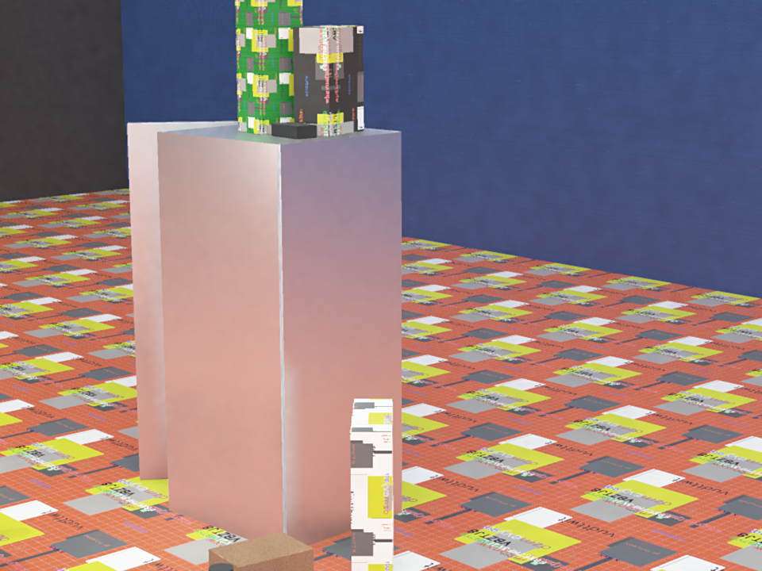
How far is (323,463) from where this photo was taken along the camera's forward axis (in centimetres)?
228.8

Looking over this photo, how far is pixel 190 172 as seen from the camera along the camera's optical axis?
2.285 metres

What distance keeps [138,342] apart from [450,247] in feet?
7.723

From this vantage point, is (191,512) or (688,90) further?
(688,90)

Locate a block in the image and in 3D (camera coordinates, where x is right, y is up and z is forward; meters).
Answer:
(294, 130), at (-0.123, 0.219, 2.215)

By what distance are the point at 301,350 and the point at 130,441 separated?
0.696m

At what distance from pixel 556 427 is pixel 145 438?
77.2 cm

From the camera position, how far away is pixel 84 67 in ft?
19.550

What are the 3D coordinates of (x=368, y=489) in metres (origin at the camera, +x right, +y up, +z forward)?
(-0.016, -0.269, 2.064)

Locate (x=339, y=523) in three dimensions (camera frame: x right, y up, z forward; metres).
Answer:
(-0.062, -0.355, 2.329)

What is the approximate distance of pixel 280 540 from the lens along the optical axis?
81.93 inches

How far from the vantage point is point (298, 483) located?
2.256 meters

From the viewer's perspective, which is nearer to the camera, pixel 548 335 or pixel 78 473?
pixel 78 473

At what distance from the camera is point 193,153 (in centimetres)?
227.5

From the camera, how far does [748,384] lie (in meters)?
3.179

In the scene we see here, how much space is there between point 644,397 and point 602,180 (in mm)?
1380

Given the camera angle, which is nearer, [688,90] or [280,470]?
[280,470]

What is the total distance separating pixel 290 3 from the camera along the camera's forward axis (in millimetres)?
2266
